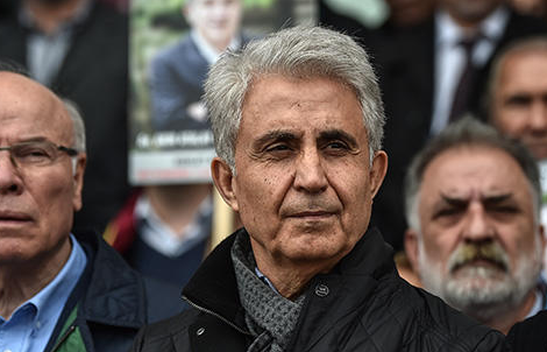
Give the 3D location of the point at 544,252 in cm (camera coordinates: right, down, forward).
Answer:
(116, 33, 567)

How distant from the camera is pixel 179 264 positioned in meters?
6.48

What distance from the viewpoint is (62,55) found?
7369 mm

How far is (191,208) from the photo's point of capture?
6706mm

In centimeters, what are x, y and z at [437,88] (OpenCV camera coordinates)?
(87, -47, 704)

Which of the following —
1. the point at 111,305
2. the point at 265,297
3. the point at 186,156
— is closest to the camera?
the point at 265,297

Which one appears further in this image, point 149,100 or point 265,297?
point 149,100

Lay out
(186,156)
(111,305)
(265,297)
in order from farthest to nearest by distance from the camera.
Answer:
(186,156) → (111,305) → (265,297)

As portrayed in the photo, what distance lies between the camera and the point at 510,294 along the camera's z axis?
17.4 ft

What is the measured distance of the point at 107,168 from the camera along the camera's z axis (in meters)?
6.89

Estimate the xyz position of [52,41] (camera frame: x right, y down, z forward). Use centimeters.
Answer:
(-123, -75, 745)

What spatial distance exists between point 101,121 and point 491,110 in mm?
2014

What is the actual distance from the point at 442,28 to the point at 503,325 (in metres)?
2.34

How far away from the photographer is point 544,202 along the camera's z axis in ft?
19.7

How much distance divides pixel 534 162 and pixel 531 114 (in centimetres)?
82

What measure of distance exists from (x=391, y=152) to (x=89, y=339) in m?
2.63

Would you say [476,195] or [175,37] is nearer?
[476,195]

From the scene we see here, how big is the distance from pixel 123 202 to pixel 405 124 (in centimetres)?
152

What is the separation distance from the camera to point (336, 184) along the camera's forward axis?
3.93m

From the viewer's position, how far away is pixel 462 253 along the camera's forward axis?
5.41m

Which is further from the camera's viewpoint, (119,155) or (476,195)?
(119,155)

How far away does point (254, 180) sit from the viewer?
13.1 feet

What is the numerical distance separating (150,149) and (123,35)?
1.14 m
